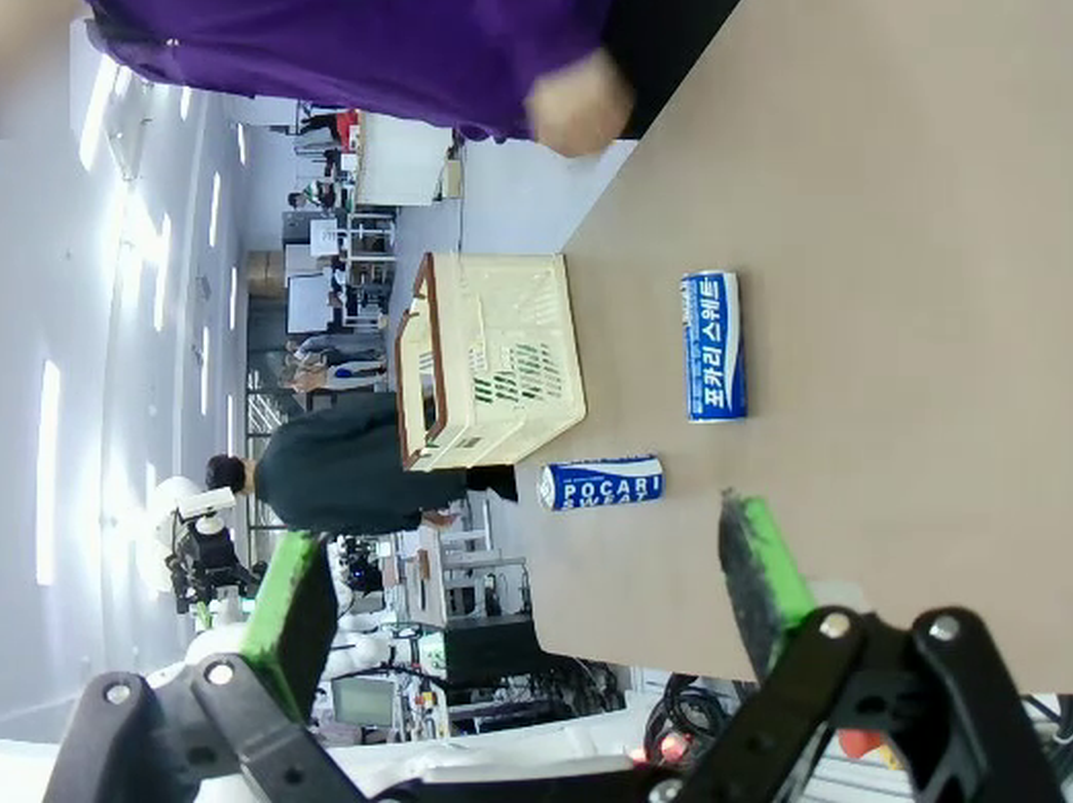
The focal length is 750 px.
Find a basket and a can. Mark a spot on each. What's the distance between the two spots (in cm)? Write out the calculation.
Basket: at (490, 387), depth ≈ 81.5 cm
Can: at (710, 294), depth ≈ 58.8 cm
Gap in the image plane ≈ 20.6 cm
Depth gap = 81.5 - 58.8 = 22.7 cm
Straight-line distance = √(gap in the image plane² + depth gap²) = √(20.6² + 22.7²) = 30.7 cm
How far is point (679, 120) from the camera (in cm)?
68.7
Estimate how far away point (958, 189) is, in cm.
37.7
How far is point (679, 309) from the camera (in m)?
0.69
